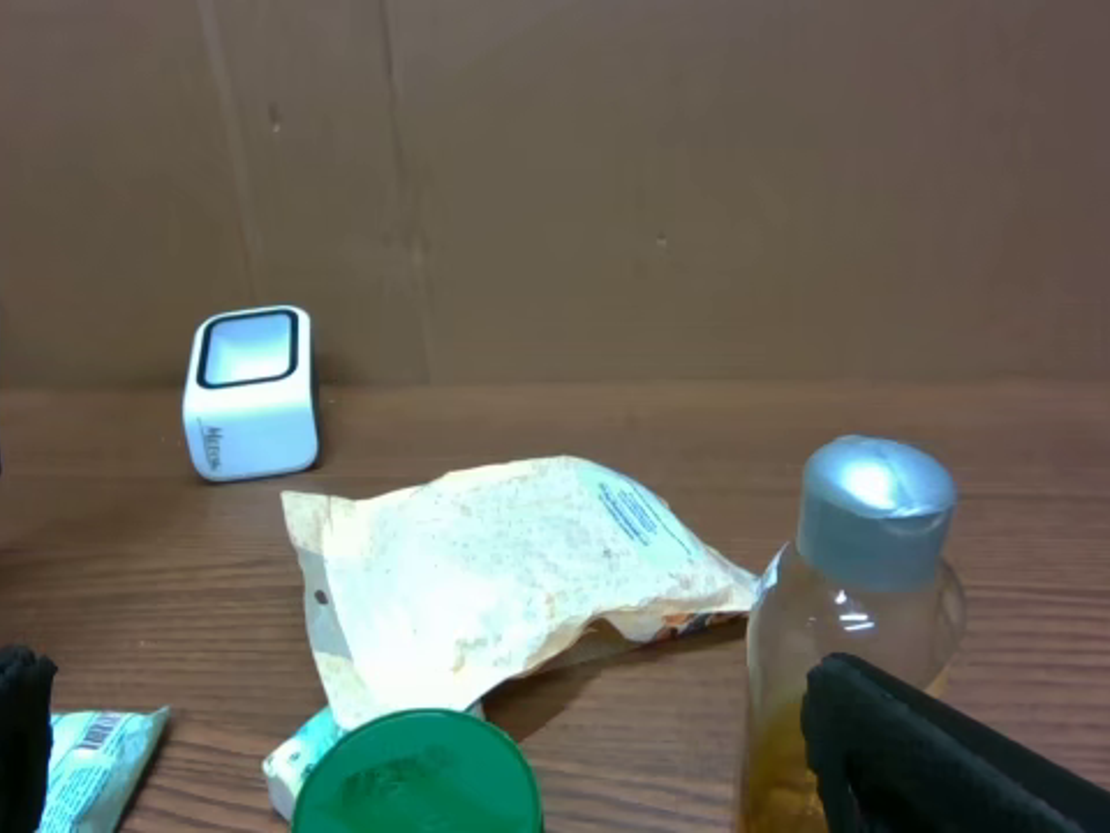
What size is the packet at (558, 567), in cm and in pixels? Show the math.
Physical size ≈ 19.1 cm
Opposite edges: (307, 613), (700, 542)
Apparent size = √((700 − 307)² + (613 − 542)²) = 399 px
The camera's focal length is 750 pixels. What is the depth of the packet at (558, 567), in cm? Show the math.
Distance = focal length × physical size / apparent size = 750 × 19.1 / 399 = 35.9 cm
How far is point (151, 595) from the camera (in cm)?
42.0
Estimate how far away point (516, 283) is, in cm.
60.1
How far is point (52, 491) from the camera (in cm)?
54.5
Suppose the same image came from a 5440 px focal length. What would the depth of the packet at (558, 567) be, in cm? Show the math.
Distance = focal length × physical size / apparent size = 5440 × 19.1 / 399 = 260.4 cm
